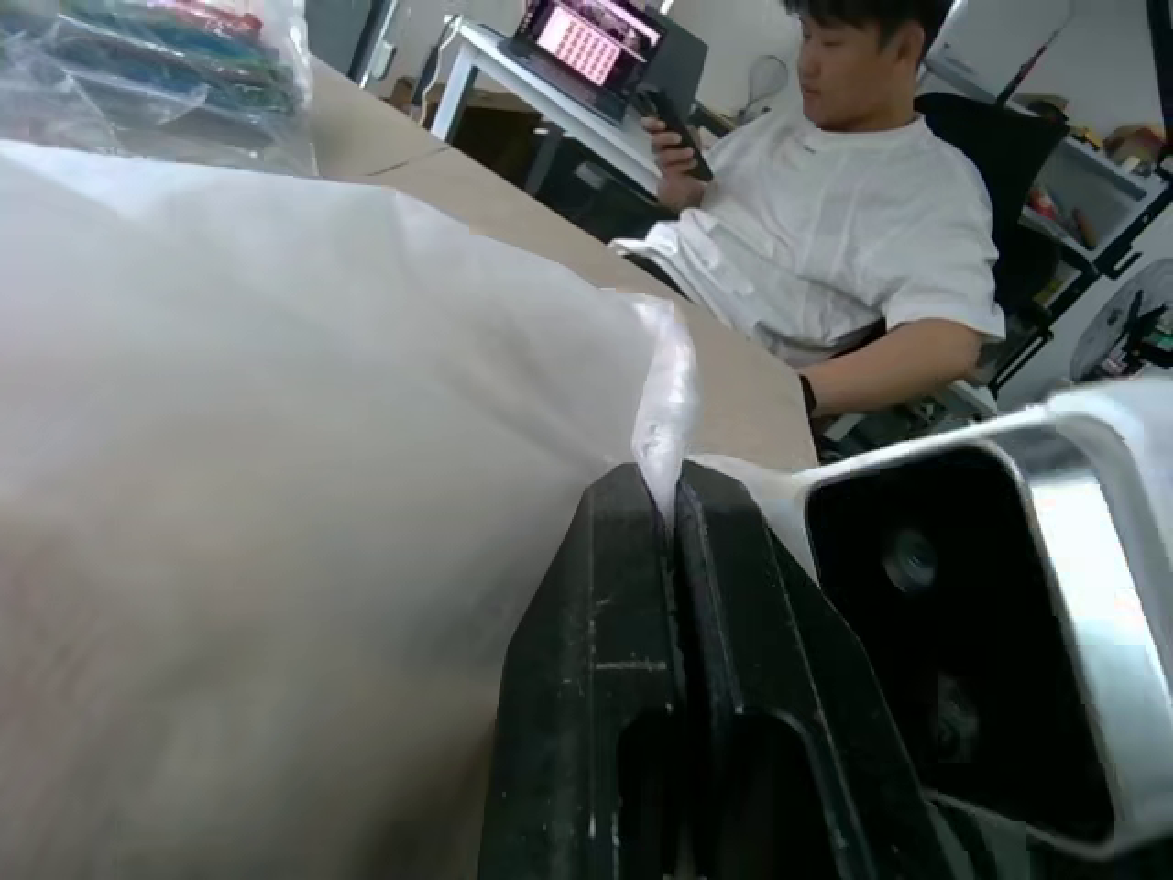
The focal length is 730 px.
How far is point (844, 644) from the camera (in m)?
0.066
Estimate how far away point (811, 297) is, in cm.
105.6
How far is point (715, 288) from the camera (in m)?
1.069
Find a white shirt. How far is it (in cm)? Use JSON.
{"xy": [820, 237], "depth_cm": 104.1}
